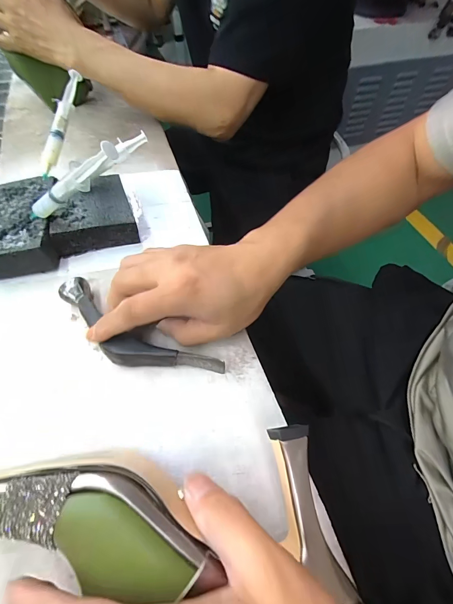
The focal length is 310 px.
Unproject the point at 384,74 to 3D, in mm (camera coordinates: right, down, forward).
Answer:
(601, -866, 1176)

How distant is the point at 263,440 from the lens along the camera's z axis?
9.57 inches

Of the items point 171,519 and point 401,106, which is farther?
point 401,106

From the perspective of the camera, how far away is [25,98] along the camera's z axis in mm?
563

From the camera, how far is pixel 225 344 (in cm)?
28.7

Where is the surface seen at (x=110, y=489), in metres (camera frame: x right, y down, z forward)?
(-0.057, 0.092, 0.151)

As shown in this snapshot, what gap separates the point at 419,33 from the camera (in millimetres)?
1128

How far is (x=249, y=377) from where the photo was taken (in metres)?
0.271

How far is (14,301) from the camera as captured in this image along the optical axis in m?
0.316

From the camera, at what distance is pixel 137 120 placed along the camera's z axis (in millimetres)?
520

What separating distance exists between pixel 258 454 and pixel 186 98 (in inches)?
19.80

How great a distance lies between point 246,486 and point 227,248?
7.43 inches

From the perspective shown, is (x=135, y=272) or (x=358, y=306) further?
(x=358, y=306)

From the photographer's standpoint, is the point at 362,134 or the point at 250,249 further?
the point at 362,134

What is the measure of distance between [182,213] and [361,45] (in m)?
1.193

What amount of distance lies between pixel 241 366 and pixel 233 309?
58 mm

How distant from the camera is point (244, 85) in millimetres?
461

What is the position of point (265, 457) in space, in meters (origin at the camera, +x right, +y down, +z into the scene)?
(0.030, 0.118, 0.236)

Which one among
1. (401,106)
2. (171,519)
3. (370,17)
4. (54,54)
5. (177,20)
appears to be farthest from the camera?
(177,20)

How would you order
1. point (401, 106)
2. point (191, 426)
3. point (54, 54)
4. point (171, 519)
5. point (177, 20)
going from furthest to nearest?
1. point (177, 20)
2. point (401, 106)
3. point (54, 54)
4. point (191, 426)
5. point (171, 519)

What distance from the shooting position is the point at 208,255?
260 millimetres

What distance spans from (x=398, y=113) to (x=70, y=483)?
1.687 m

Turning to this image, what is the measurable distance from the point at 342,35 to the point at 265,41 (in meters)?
0.251
